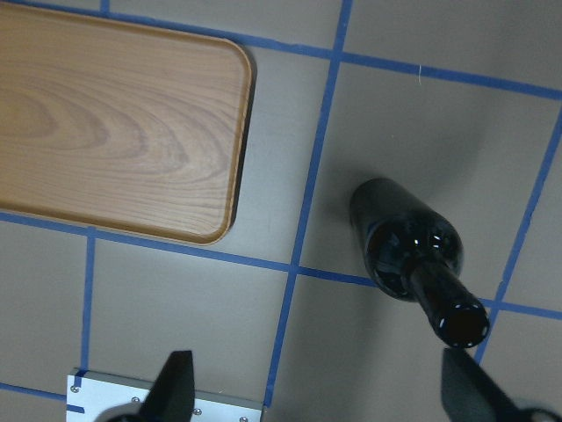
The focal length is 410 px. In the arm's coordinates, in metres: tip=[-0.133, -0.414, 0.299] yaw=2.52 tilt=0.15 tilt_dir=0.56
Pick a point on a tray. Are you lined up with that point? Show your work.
Tray: pixel (124, 116)
Spot straight below the gripper: (310, 196)
Gap right in the image ≈ -0.202 m
Gap up in the image ≈ 0.090 m
Image right, in the arm's axes = (cos(yaw), sin(yaw)) = (cos(2.52), sin(2.52)) = (-0.813, 0.582)
Image up, in the arm's axes = (-sin(yaw), cos(yaw)) = (-0.582, -0.813)
Move = gap right × image right + gap up × image up = -0.202 × (-0.813, 0.582) + 0.090 × (-0.582, -0.813) = (0.112, -0.191) m
New position = tip + move = (-0.133, -0.414) + (0.112, -0.191) = (-0.021, -0.605) m
Length of the move = √(0.112² + (-0.191)²) = 0.221 m
Lined up (within 0.02 m)? 0.221 ≥ 0.02, so no
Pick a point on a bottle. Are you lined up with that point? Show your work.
Bottle: pixel (410, 246)
Spot straight below the gripper: (310, 196)
Gap right in the image ≈ 0.068 m
Gap up in the image ≈ 0.001 m
Image right, in the arm's axes = (cos(yaw), sin(yaw)) = (cos(2.52), sin(2.52)) = (-0.813, 0.582)
Image up, in the arm's axes = (-sin(yaw), cos(yaw)) = (-0.582, -0.813)
Move = gap right × image right + gap up × image up = 0.068 × (-0.813, 0.582) + 0.001 × (-0.582, -0.813) = (-0.056, 0.039) m
New position = tip + move = (-0.133, -0.414) + (-0.056, 0.039) = (-0.189, -0.375) m
Length of the move = √((-0.056)² + 0.039²) = 0.068 m
Lined up (within 0.02 m)? 0.068 ≥ 0.02, so no
